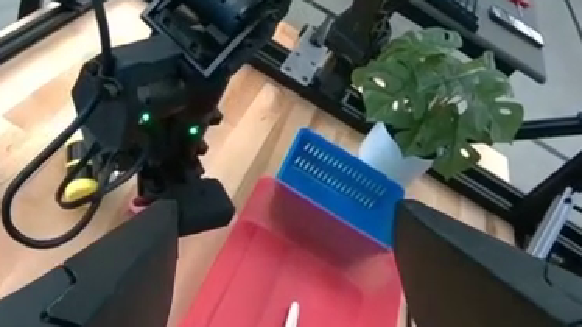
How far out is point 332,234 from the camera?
58.5 centimetres

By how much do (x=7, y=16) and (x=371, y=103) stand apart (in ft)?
5.78

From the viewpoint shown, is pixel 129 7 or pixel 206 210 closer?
pixel 206 210

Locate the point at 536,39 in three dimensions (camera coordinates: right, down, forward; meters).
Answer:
(0.588, -0.301, 1.257)

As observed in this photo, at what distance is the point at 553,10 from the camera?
470.8cm

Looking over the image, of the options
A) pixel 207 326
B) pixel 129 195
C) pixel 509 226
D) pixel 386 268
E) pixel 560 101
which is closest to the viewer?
pixel 207 326

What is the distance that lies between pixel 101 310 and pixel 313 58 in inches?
31.98

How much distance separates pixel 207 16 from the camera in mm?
359

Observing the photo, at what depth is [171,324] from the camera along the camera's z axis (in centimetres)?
46.6

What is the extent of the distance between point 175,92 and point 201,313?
0.23 m

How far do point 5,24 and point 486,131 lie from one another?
184.0 cm

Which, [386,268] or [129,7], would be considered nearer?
[386,268]

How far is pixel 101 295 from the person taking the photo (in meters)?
0.06

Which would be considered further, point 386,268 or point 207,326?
point 386,268

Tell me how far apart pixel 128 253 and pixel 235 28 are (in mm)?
295

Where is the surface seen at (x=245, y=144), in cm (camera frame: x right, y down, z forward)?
(-6.3, -2.6, 67.1)

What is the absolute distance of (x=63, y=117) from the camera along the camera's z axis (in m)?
0.56

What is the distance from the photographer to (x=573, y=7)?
5.05 meters

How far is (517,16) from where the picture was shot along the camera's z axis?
130.6 centimetres

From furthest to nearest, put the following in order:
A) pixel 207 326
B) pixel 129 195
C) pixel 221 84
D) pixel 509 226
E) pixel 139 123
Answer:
pixel 509 226, pixel 129 195, pixel 207 326, pixel 221 84, pixel 139 123

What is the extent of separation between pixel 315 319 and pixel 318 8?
2.51 meters

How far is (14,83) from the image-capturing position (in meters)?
0.55

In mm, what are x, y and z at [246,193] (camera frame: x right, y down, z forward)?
(-56, 36, 616)
